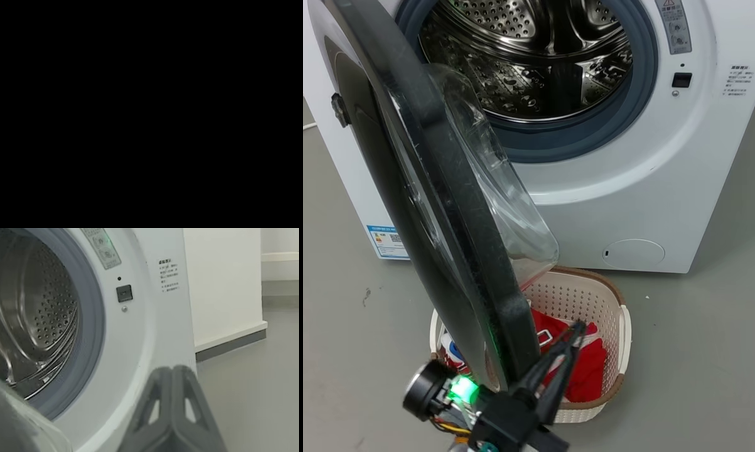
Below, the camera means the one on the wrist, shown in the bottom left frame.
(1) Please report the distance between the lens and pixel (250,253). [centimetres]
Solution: 129.7 cm
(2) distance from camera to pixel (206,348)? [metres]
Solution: 1.331 m
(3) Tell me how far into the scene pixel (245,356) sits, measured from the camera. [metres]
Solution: 1.325 m
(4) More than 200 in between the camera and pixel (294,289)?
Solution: No
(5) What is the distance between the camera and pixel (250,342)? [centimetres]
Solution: 141.8 cm
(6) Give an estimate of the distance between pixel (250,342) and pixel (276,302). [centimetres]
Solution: 46.1 cm
